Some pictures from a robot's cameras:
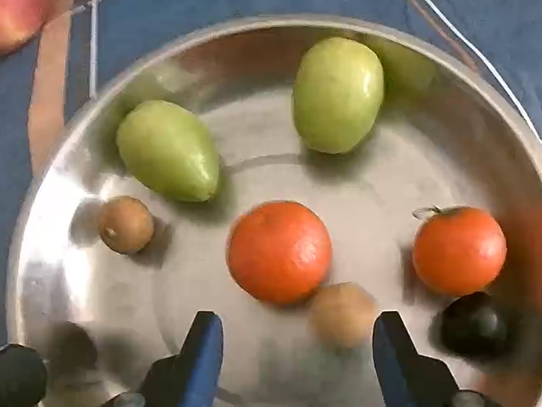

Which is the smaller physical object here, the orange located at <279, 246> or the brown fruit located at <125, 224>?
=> The brown fruit
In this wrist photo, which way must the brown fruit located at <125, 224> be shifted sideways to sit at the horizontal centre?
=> Right
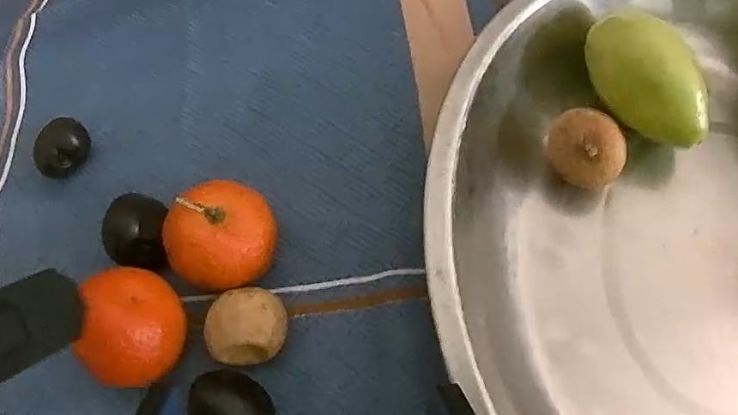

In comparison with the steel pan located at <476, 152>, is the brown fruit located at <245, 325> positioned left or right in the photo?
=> Left
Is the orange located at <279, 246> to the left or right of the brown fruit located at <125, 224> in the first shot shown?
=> Right
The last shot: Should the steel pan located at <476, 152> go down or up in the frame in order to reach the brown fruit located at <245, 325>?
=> Down
